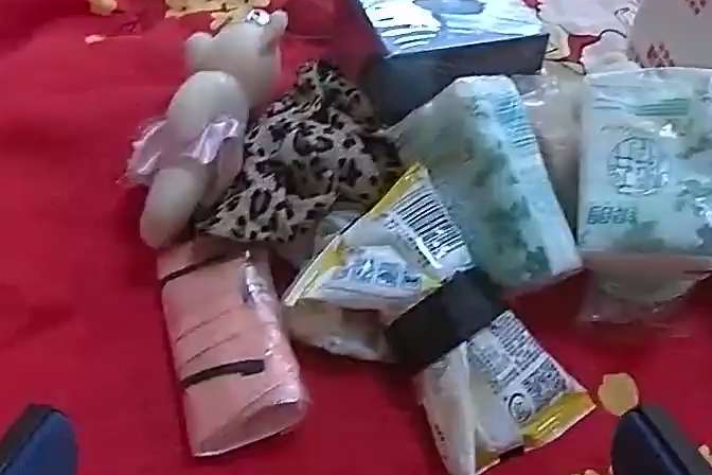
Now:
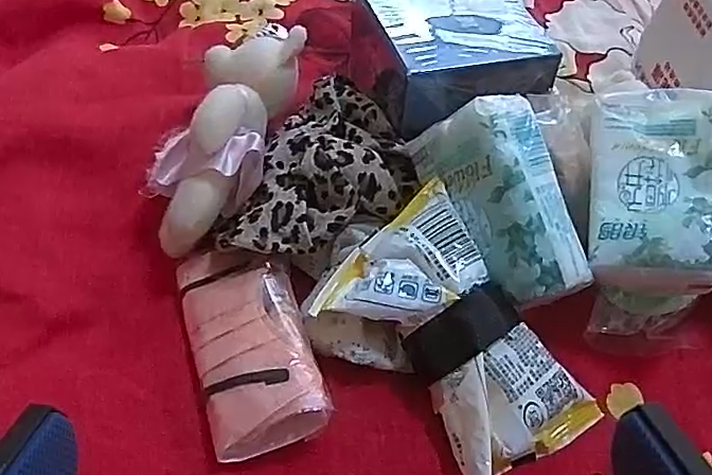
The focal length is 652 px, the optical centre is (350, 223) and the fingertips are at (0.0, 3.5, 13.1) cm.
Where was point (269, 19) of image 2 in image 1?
[254, 6]
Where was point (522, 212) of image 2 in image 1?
[506, 196]
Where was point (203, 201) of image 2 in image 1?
[182, 190]
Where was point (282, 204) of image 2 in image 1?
[260, 191]
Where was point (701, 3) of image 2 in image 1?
out of view
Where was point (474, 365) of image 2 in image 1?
[457, 354]
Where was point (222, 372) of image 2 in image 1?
[199, 363]
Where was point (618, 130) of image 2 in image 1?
[607, 111]
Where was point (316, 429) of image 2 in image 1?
[294, 422]
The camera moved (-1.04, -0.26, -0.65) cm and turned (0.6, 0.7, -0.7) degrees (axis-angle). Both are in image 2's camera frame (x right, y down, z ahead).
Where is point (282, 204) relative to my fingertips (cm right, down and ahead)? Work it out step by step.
Same point in image 1: (260, 191)
Lens distortion: small
Corrected for the turn = (260, 191) rotated by (-0.6, -0.7, 0.7) degrees = (252, 197)
Disparity in x = 252 - 282 = -30 px
Pixels from centre = 252 - 350 = -98 px
Depth = (focal length · move right - pixels from centre · move ahead) / disparity = (652 · (-1.04) - (-98) · (-0.65)) / (-30) = (-678.08 - 63.7) / (-30) = -741.78 / (-30) = 24.7 cm
Right of the camera = (x - centre x) · depth / focal length = (282 - 350) · 24.7 / 652 = -2.6 cm
Down from the camera = (y - centre y) · depth / focal length = (204 - 223) · 24.7 / 652 = -0.7 cm
From the fingertips = (right, down, depth) - fingertips = (-2.6, -0.7, 24.7) - (0.0, 3.5, 13.1) = (-2.6, -4.2, 11.6) cm
Between the fingers? no
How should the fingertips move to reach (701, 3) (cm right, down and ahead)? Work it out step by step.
Same point in image 1: out of view, so can't triangulate
Depth by eye ≈ 26.9 cm
Right of the camera ≈ 17.0 cm
Down from the camera ≈ -10.6 cm
From the fingertips = (right, down, depth) - fingertips = (17.0, -10.6, 26.9) - (0.0, 3.5, 13.1) = (17.0, -14.1, 13.8) cm
Between the fingers? no
